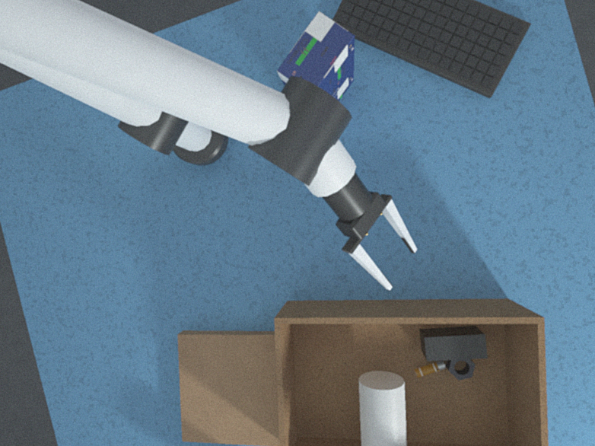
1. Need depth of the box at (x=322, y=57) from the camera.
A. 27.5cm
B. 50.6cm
B.
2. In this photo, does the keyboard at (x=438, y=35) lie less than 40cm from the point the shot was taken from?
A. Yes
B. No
B.
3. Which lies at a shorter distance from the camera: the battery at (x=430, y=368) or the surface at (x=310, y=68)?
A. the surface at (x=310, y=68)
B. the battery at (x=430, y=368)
A.
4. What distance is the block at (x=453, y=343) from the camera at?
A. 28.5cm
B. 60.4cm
B.
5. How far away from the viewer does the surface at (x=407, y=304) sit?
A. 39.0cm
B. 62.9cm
B.
